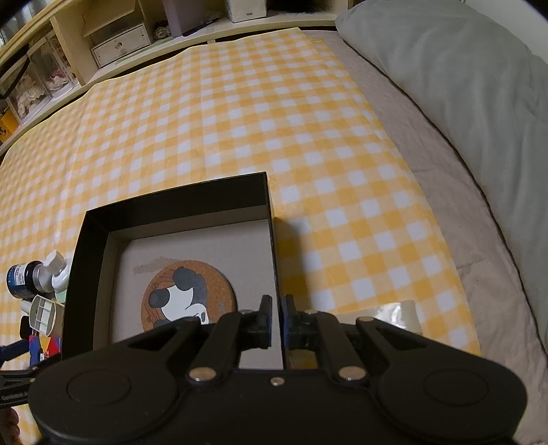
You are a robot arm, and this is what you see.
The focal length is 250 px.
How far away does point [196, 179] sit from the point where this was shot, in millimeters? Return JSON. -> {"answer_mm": 286}
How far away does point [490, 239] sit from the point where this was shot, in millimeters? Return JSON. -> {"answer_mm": 225}
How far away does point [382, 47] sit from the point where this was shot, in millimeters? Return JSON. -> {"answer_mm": 321}
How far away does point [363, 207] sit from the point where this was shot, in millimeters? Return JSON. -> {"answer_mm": 252}
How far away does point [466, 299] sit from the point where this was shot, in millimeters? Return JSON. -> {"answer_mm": 197}
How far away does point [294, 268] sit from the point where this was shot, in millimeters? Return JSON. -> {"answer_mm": 231}
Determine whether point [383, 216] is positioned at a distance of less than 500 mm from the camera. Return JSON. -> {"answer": true}
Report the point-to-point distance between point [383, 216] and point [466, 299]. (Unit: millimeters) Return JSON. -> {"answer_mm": 125}
